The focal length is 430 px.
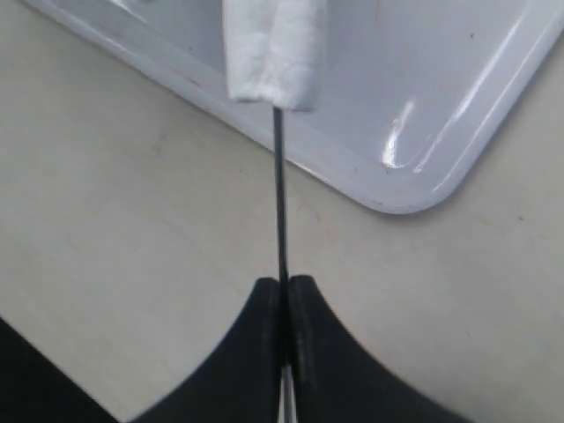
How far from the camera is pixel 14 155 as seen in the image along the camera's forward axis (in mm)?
217

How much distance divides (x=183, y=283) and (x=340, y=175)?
0.311 feet

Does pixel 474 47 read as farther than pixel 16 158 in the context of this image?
No

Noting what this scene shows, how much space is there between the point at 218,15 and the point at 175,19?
2.0 cm

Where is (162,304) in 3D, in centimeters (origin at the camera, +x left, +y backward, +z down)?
(6.0, -22.1, 5.6)

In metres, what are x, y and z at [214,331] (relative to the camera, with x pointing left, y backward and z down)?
(0.034, -0.221, 0.070)

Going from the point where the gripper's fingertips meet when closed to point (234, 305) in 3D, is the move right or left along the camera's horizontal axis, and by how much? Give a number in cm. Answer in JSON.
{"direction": "left", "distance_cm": 2.5}

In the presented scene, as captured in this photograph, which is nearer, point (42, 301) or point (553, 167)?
point (553, 167)

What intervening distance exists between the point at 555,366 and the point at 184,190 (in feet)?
0.646

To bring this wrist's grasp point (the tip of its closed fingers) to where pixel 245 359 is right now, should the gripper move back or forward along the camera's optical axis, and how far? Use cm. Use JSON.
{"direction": "back", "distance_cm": 4.2}

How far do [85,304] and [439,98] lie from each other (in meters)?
0.201

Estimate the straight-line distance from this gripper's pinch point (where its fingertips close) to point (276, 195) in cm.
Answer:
9.4

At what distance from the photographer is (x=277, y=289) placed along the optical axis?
0.107 meters

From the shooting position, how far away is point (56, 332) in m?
0.228

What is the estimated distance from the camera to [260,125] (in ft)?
0.661

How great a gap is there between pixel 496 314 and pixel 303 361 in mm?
166

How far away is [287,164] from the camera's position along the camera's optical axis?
0.207 m

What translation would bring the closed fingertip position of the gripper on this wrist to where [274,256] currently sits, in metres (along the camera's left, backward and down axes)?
(0.005, -0.093, -0.003)

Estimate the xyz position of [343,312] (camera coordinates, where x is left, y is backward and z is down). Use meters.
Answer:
(-0.031, -0.214, 0.059)

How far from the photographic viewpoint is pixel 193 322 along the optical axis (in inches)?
8.70

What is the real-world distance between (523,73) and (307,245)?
12.1cm

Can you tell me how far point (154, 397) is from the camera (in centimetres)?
22.8

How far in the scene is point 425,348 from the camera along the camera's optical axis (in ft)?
0.699

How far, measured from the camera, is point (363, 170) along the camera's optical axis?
0.664 feet
